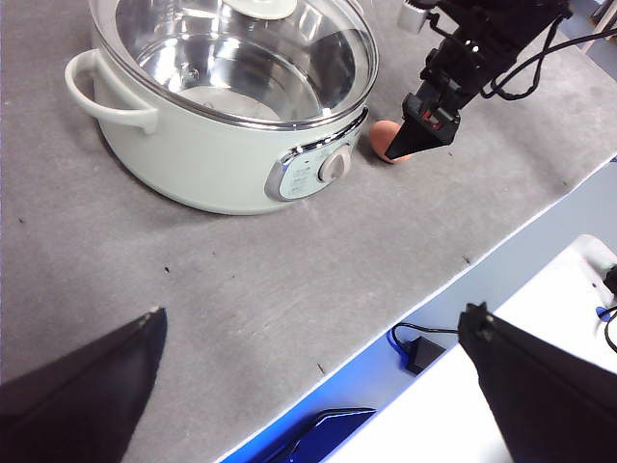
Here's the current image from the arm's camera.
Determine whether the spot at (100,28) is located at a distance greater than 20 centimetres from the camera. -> yes
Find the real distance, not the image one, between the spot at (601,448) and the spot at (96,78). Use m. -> 0.380 metres
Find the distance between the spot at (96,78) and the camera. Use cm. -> 34.0 centimetres
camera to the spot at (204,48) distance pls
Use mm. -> 457 millimetres
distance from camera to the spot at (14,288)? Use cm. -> 34.0 centimetres
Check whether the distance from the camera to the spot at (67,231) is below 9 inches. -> no
